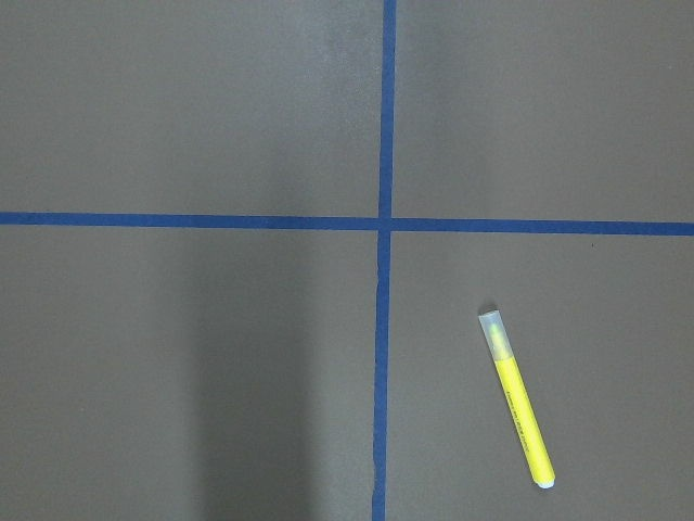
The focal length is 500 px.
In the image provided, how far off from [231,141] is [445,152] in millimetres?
169

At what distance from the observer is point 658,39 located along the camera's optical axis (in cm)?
39.0

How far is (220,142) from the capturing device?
1.304 feet

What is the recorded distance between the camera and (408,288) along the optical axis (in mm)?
388

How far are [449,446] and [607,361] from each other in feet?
0.449

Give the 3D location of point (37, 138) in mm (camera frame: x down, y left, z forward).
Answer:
(-97, 250, 402)

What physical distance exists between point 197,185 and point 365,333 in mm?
177

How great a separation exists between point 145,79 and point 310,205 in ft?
0.551

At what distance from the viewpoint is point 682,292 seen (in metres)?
0.381

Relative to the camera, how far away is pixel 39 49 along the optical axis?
1.331 ft

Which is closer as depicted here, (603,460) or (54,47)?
(603,460)

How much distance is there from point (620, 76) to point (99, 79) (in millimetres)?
414

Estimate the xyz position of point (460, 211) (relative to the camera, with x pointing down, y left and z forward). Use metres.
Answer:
(-0.037, -0.088, 0.389)

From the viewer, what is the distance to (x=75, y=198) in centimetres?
39.9

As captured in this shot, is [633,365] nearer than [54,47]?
Yes

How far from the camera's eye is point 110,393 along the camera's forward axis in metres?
0.392

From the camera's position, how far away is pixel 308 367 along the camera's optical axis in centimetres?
38.8

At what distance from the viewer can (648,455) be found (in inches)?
14.86

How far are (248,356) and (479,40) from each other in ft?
1.008

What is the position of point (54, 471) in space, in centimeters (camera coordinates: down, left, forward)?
(16.7, 22.9, 39.1)
